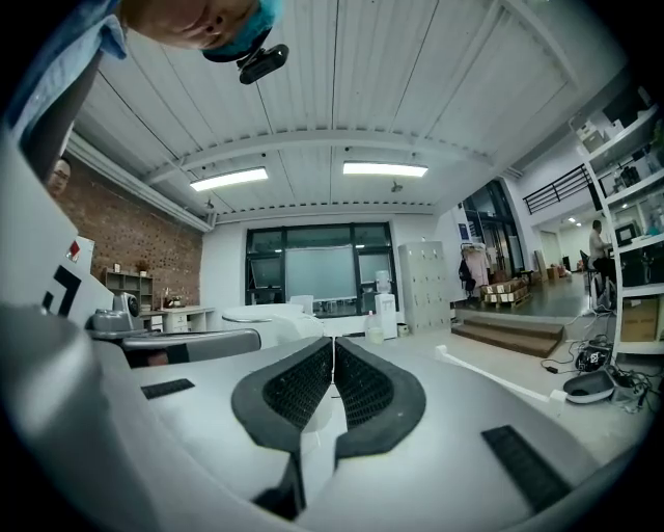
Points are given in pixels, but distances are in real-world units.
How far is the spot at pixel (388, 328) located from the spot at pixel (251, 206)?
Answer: Close to 378 centimeters.
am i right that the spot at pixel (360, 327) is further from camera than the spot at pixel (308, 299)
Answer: yes
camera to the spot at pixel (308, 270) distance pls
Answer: It's 352 centimeters away.
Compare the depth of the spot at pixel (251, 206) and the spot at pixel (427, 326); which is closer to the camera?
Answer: The closer one is the spot at pixel (427, 326).
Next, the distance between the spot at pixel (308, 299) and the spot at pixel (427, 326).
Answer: 235 centimeters
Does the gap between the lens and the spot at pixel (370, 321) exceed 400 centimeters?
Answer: no
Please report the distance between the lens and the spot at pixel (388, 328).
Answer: Approximately 267 centimeters.
